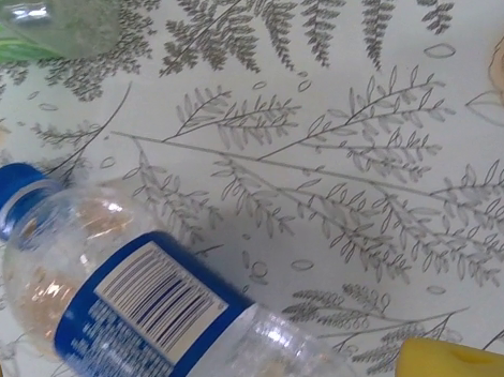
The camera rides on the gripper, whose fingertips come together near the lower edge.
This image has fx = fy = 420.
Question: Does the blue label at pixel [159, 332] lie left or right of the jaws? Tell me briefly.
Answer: Left, judging by the image.

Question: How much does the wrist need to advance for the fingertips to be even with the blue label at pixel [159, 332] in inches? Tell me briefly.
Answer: About 0.9 inches along the axis.

